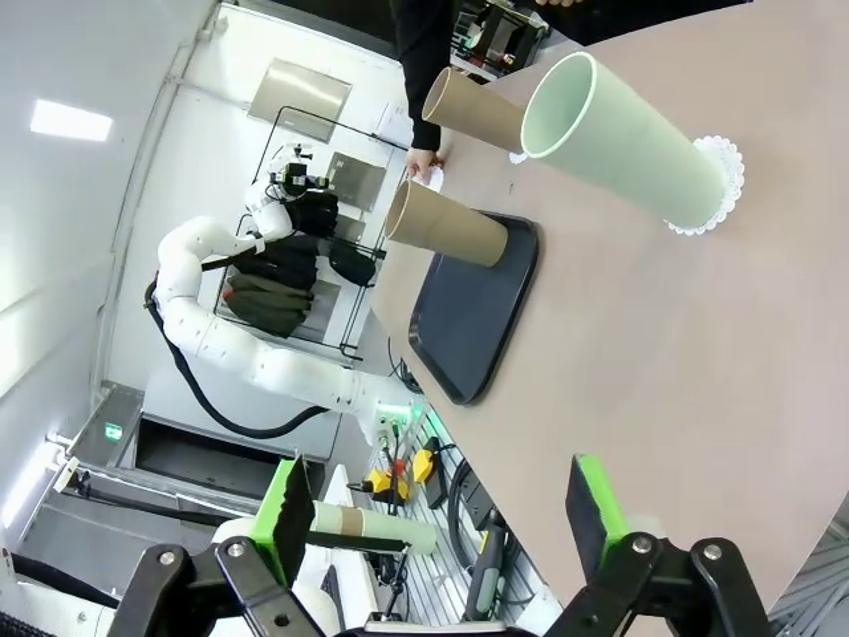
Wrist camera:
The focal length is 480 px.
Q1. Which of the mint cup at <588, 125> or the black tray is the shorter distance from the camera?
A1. The mint cup.

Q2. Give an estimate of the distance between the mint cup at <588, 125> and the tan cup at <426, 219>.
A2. ~13.6 inches.

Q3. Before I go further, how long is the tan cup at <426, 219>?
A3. ~6.7 inches.

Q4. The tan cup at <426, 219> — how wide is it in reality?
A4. ~2.7 inches.

